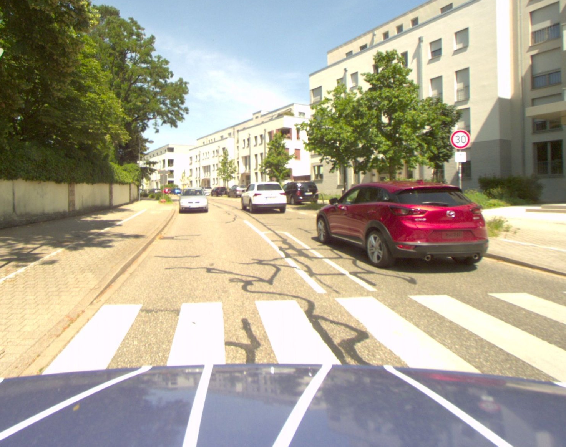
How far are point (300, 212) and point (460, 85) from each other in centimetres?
1730

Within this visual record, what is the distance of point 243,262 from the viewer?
25.0ft

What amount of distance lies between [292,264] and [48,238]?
7.05m

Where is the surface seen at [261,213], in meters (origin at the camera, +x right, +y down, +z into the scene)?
(-1.37, -0.57, 19.21)

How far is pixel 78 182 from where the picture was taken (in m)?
13.5

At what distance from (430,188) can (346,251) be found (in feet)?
56.1

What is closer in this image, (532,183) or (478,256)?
(478,256)

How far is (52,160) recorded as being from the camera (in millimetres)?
11463

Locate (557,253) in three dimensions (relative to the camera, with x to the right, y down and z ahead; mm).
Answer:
(5487, 540, 8781)

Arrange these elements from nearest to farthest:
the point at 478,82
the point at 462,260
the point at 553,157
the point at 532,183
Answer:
the point at 462,260 → the point at 532,183 → the point at 478,82 → the point at 553,157

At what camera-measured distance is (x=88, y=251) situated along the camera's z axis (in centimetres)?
754

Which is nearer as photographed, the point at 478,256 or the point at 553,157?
the point at 478,256

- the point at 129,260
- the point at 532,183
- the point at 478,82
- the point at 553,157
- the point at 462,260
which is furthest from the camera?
the point at 553,157

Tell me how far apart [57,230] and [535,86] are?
29529mm

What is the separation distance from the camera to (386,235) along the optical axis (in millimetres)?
6287

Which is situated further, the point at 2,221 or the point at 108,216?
the point at 108,216

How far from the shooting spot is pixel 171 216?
665 inches

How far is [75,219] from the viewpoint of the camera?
1393 cm

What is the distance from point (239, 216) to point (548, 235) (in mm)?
11216

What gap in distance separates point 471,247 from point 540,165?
81.7 feet

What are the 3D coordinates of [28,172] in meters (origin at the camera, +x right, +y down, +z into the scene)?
(-8.43, -1.61, 9.96)

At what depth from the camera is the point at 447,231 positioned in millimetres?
5492

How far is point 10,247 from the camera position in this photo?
7516 mm
